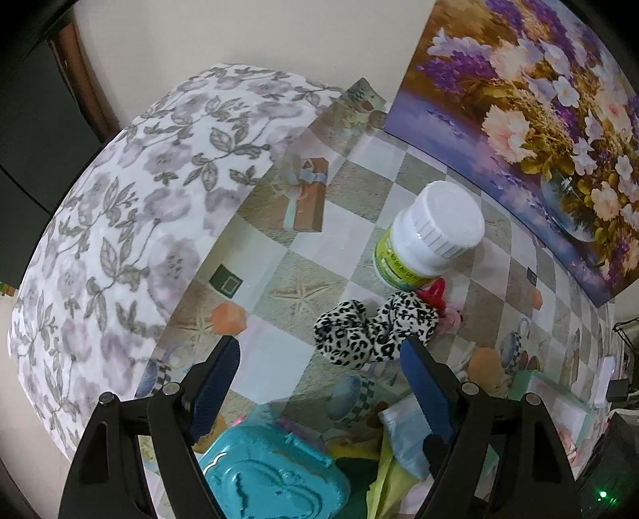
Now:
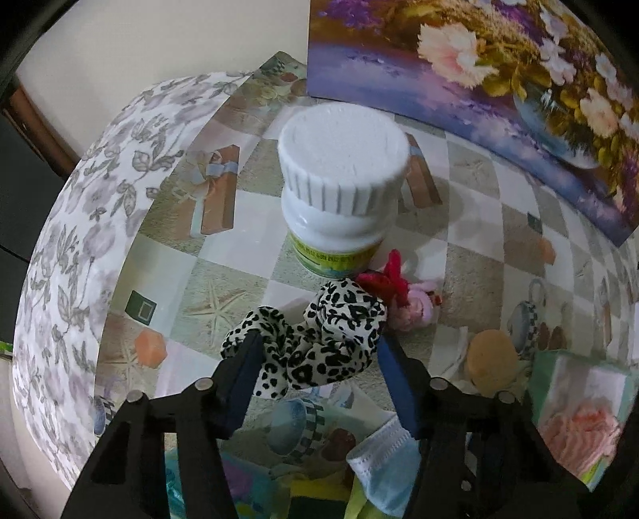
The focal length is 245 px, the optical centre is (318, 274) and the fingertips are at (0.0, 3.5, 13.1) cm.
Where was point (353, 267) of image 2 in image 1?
[419, 284]
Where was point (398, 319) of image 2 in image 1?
[439, 325]
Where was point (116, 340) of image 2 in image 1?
[193, 307]
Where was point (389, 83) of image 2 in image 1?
[452, 142]
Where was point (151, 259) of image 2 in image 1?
[243, 240]
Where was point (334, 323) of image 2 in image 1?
[407, 319]
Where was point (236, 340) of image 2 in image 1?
[337, 321]
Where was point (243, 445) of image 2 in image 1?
[302, 413]
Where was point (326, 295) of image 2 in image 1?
[400, 300]
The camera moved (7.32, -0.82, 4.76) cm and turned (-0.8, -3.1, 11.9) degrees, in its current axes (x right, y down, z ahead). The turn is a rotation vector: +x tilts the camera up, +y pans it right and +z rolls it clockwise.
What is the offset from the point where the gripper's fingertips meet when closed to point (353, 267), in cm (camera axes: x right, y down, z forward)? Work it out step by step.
Match in image 1: (419, 284)
Lens distortion: too large to triangulate
Depth by eye ≈ 13.6 cm
Right of the camera = (x − centre x) × depth ÷ focal length = (353 − 318) × 13.6 ÷ 245 = 1.9 cm
Down from the camera = (y − centre y) × depth ÷ focal length = (267 − 274) × 13.6 ÷ 245 = -0.4 cm
Offset = (right, down, depth) − fingertips = (1.9, -0.4, 13.6) − (0.0, 3.5, 13.1) = (1.9, -3.9, 0.5) cm
Between the fingers? no
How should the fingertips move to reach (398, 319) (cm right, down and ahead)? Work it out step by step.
Match in image 1: (439, 325)
Lens distortion: too large to triangulate
Depth by eye ≈ 13.8 cm
Right of the camera ≈ 4.7 cm
Down from the camera ≈ 2.7 cm
Offset = (right, down, depth) − fingertips = (4.7, 2.7, 13.8) − (0.0, 3.5, 13.1) = (4.7, -0.8, 0.7) cm
Between the fingers? maybe
